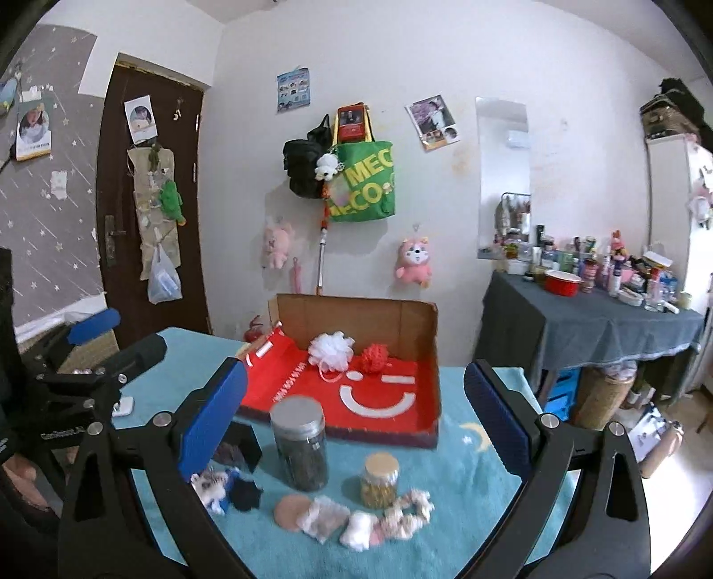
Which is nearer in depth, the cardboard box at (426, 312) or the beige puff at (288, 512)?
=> The beige puff.
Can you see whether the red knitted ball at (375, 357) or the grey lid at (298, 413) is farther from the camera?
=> The red knitted ball.
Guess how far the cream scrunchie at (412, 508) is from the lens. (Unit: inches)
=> 9.4 in.
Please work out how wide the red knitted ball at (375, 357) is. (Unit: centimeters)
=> 5.5 cm.
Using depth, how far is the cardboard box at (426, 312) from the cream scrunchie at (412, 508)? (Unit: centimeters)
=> 37.4 cm.
